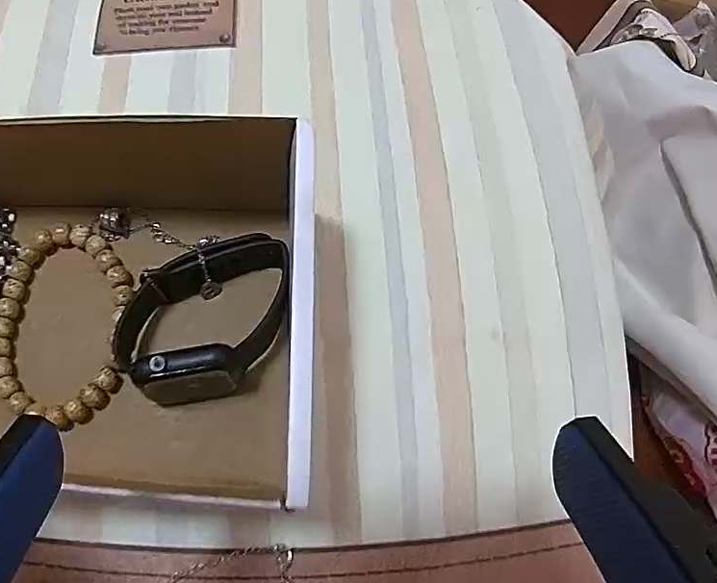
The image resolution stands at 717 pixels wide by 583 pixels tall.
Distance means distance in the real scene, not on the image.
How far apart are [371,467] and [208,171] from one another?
0.422 ft

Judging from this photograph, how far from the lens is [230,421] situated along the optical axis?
22.3 cm

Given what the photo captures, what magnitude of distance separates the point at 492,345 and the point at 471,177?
78 millimetres

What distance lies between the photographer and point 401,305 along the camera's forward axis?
0.803 feet

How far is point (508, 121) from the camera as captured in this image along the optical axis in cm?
27.7

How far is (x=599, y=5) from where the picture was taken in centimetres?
92.0

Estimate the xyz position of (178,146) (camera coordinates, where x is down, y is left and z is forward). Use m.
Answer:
(-0.050, 0.062, 0.195)

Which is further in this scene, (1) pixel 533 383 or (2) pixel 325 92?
(2) pixel 325 92

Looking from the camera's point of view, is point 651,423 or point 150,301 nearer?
point 150,301

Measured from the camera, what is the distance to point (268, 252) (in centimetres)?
23.0

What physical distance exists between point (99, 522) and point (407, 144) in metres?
0.210

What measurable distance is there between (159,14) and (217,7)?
0.031 m

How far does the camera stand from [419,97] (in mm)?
275

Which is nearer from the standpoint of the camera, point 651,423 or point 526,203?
point 526,203

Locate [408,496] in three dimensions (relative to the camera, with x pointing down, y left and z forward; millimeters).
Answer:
(81, -20, 223)

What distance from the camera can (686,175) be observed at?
1.848 ft

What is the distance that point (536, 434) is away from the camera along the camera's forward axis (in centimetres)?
23.6

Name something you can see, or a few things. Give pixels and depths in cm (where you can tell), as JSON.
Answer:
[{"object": "open cardboard box", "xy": [305, 311], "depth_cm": 16.5}, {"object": "brown plaque", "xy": [166, 17], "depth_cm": 27.3}, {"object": "black watch", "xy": [204, 330]}, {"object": "wooden bead bracelet", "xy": [60, 316]}]
